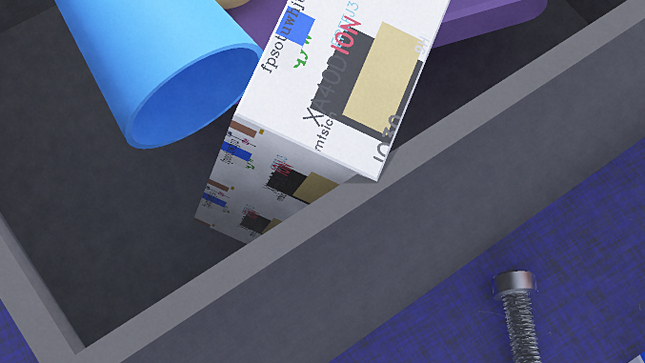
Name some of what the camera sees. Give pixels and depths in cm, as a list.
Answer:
- cup (148,33): 37.5 cm
- bolt (521,331): 49.2 cm

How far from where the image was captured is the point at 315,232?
29.4cm

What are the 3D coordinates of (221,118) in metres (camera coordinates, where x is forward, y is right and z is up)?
(0.557, -0.062, 0.039)

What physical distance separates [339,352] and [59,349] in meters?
0.24

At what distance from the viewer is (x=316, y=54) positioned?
0.31 meters

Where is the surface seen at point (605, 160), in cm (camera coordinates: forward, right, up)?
(54.7, 17.3, 1.3)

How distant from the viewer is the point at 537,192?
0.49 metres

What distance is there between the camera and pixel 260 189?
14.43 inches

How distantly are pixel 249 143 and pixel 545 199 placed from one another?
25.7 centimetres

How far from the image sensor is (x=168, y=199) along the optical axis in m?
0.53

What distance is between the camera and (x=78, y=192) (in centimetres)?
53.1

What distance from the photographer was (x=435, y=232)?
16.02 inches

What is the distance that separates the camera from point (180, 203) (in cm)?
53.1
